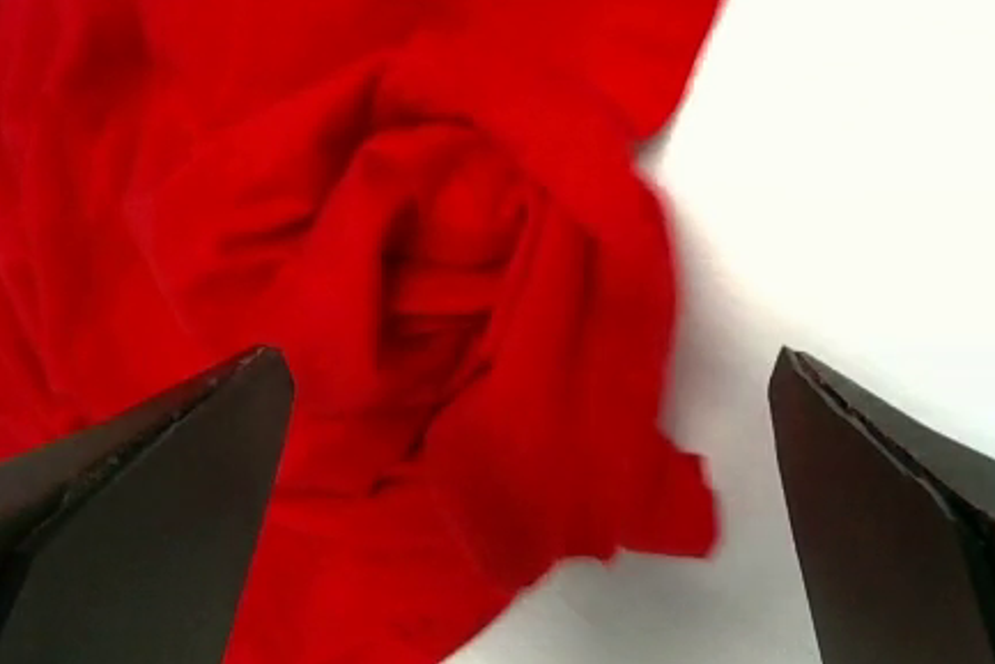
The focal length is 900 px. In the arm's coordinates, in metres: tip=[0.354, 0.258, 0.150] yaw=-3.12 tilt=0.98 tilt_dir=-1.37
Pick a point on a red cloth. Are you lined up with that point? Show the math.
Red cloth: at (210, 150)
Going straight down, the gripper lands at: (614, 362)
Error right in the picture ≈ -0.110 m
Error up in the picture ≈ 0.055 m
Picture right, in the arm's axes = (cos(yaw), sin(yaw)) = (cos(-3.12), sin(-3.12)) = (-1.000, -0.022)
Picture up, in the arm's axes = (-sin(yaw), cos(yaw)) = (0.022, -1.000)
Move = error right × picture right + error up × picture up = -0.110 × (-1.000, -0.022) + 0.055 × (0.022, -1.000) = (0.111, -0.053) m
New position = tip + move = (0.354, 0.258) + (0.111, -0.053) = (0.465, 0.205) m
Distance to move = √(0.111² + (-0.053)²) = 0.123 m
Lined up (within 0.02 m)? 0.123 ≥ 0.02, so no
